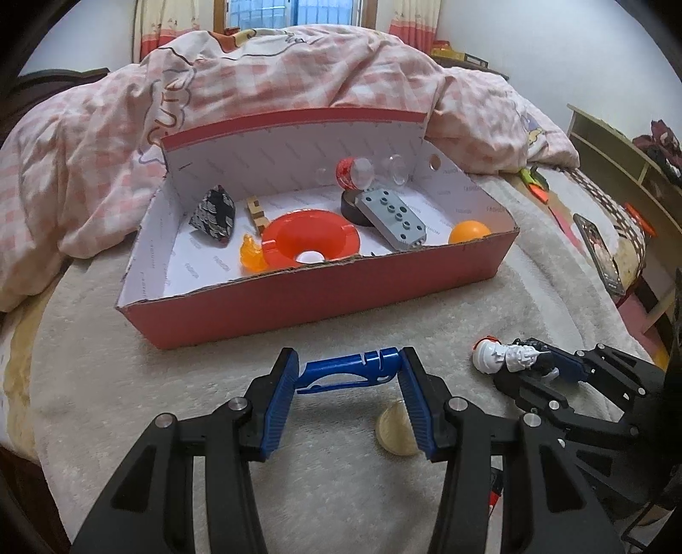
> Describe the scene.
A robot's black and blue gripper holds a blue plastic piece above a bed with a greyish cover. Behind it is a red and white cardboard box with several small items in it, and a pink checked quilt is bunched up at the back. A second black gripper is at the right, near a small white figure.
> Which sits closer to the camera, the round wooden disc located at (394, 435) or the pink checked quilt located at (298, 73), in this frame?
The round wooden disc
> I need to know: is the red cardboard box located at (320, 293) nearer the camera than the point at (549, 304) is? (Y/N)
Y
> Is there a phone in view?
Yes, there is a phone on the right side.
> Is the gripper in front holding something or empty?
Holding a blue object
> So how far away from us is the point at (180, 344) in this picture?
Around 0.142 metres
